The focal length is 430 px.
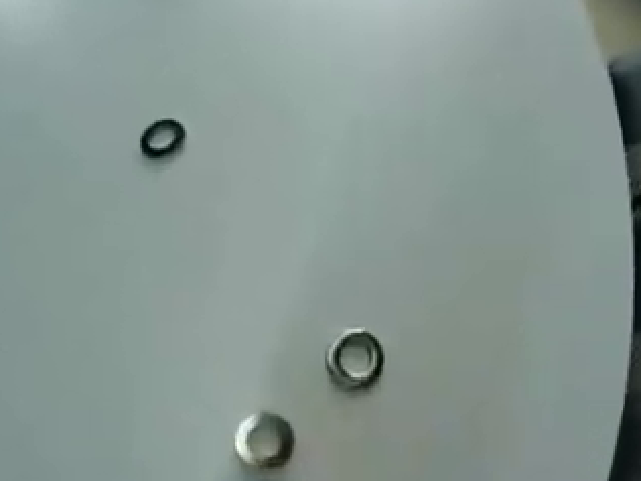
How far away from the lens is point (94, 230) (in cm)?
15.4

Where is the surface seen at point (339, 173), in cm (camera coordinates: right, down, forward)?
(0.8, -2.6, 16.3)

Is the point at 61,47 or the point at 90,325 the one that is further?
the point at 61,47

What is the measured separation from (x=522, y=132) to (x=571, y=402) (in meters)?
0.113

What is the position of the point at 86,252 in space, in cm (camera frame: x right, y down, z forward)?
(-9.1, 0.2, 15.0)

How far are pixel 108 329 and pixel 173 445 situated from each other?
49 mm

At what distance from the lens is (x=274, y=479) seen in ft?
0.409

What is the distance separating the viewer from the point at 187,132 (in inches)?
6.64

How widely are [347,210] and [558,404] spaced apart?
0.108 metres

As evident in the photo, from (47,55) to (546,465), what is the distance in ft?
1.008

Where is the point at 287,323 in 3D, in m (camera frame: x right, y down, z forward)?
(-0.011, 0.028, 0.143)

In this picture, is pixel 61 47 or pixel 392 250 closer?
pixel 392 250

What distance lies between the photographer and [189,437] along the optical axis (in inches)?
5.05

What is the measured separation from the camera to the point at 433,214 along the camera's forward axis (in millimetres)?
158

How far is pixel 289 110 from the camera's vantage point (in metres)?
0.173

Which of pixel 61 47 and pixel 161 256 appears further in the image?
pixel 61 47

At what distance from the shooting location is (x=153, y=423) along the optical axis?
0.425 feet

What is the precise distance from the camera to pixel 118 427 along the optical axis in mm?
128

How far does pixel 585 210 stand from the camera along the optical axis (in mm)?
163

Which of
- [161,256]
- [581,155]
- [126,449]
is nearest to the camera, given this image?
[126,449]

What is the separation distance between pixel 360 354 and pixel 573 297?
90 millimetres

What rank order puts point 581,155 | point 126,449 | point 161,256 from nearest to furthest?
point 126,449 < point 161,256 < point 581,155

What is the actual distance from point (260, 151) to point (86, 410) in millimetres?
119
